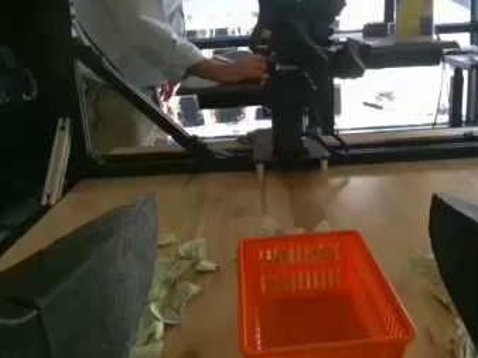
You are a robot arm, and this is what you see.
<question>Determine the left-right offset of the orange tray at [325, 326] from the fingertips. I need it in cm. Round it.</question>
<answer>Should be 5 cm to the right.</answer>
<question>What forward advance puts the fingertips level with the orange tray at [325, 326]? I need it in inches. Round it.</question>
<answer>About 8 in, forward only.</answer>
